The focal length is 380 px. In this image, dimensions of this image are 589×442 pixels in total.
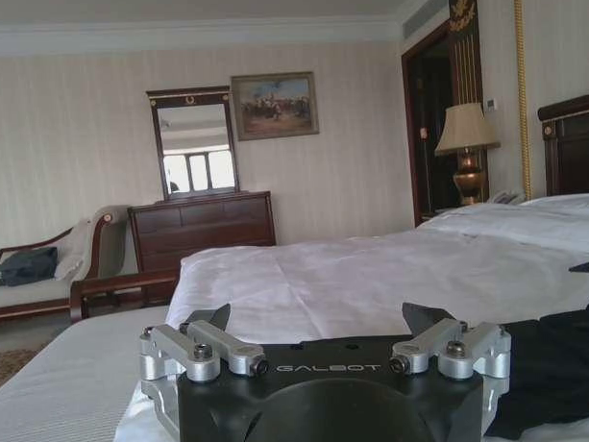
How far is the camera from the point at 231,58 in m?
3.590

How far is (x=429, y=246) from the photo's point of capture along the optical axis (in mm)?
1313

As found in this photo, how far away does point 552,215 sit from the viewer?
4.249 feet

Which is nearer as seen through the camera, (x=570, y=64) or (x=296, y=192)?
(x=570, y=64)

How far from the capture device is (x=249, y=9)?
333.9cm

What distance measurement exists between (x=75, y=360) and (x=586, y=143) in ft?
8.304

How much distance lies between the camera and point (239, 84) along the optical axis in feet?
11.828

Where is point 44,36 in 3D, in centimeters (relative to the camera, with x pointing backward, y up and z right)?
(-326.9, 159.5, -215.3)

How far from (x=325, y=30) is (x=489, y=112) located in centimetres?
184.1

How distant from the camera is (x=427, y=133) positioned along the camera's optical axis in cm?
382.5

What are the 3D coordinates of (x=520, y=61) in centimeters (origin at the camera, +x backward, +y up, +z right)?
(-240.7, 102.6, 144.7)

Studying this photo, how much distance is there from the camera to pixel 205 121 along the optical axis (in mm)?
3538

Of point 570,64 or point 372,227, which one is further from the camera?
point 372,227

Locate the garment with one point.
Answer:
(554, 374)

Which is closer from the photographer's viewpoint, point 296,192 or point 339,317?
point 339,317

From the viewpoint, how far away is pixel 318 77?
12.335 ft

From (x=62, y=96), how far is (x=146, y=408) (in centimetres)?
364.3

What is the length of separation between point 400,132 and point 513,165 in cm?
154.4
